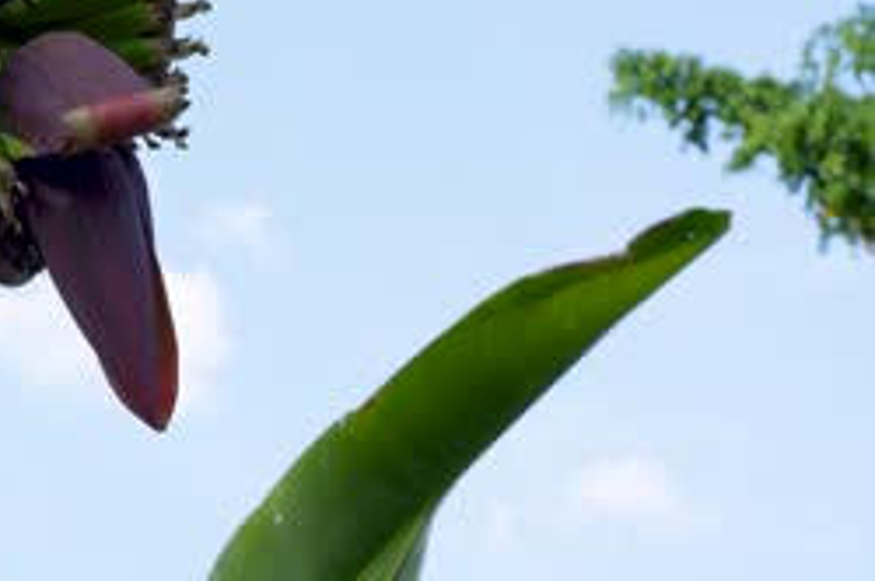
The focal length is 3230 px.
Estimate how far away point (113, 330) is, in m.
2.170
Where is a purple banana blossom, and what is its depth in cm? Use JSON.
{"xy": [75, 204], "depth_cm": 222.2}
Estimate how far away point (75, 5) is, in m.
2.346
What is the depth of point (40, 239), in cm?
223.6
